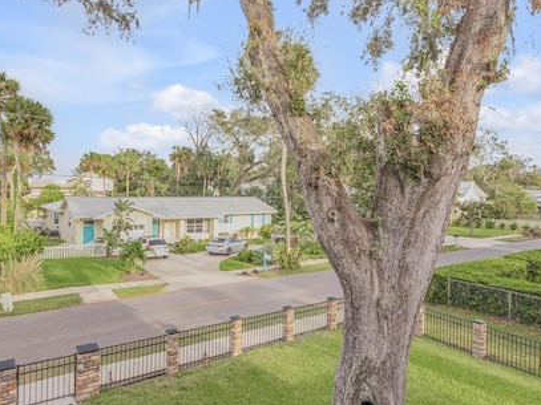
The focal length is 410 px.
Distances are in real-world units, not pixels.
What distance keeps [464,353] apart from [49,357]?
1045cm

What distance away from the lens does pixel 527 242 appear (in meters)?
36.0

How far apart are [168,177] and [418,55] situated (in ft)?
142

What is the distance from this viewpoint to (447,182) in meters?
4.35

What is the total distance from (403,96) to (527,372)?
8.79 meters

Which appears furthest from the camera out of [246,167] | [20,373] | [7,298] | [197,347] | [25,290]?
[246,167]

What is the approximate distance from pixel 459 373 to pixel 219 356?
559 cm

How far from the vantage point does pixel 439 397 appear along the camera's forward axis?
8.20m

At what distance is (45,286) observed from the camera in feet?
54.5

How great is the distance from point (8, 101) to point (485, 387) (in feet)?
79.0

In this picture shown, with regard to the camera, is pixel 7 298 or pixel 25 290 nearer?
pixel 7 298

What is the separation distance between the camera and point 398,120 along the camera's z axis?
13.7 ft

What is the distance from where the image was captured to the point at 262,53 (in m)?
4.80

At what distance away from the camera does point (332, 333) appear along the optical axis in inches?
471

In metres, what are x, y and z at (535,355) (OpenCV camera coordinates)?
(6.68, 3.86, 10.62)

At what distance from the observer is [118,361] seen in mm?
9758

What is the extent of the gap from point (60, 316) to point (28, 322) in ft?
3.00

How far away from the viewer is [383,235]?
14.6ft

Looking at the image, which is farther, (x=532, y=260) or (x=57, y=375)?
(x=532, y=260)

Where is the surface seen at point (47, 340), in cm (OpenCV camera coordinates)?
(-607, 375, 1104)

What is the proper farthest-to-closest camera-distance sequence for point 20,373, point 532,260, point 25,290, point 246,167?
point 246,167
point 532,260
point 25,290
point 20,373

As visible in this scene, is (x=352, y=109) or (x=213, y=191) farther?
(x=213, y=191)

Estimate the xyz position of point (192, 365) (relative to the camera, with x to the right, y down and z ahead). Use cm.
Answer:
(-188, 390, 981)
